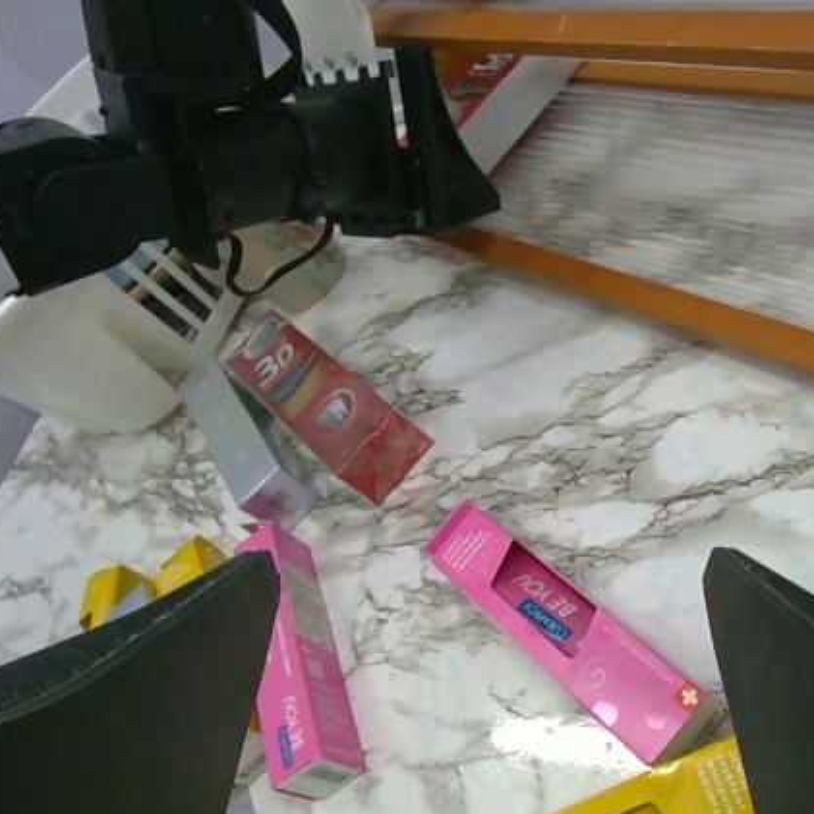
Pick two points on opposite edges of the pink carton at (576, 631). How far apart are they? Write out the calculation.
Actual size ≈ 3.6 cm
Endpoints: (547, 668), (596, 608)
Apparent size = √((596 - 547)² + (668 - 608)²) = 77 px
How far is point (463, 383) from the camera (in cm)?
49.8
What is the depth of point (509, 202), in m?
0.570
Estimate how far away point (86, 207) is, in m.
0.320
